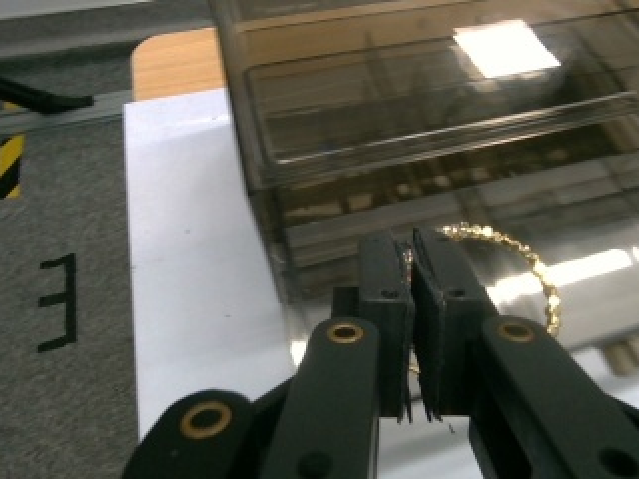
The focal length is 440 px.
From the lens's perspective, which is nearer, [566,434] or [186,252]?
[566,434]

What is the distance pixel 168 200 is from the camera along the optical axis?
266mm

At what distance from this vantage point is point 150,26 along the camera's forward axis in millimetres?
1329

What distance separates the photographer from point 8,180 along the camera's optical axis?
3.562 feet

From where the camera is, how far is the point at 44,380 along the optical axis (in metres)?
0.853

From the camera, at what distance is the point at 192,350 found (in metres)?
0.223

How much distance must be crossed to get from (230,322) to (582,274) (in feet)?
0.645

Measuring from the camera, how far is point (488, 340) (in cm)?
6.7

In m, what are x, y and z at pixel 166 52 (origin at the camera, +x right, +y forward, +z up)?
(-0.122, 0.361, 0.151)

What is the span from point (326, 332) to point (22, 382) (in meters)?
0.990

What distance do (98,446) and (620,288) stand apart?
33.69 inches

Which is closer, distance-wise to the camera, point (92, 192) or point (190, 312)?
point (190, 312)

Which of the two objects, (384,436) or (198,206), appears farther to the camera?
(198,206)

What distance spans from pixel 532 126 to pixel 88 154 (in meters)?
1.168

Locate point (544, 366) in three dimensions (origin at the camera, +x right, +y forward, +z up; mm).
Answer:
(33, 60, -18)

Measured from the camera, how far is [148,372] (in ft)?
0.715

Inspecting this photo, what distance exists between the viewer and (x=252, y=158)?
14.7cm
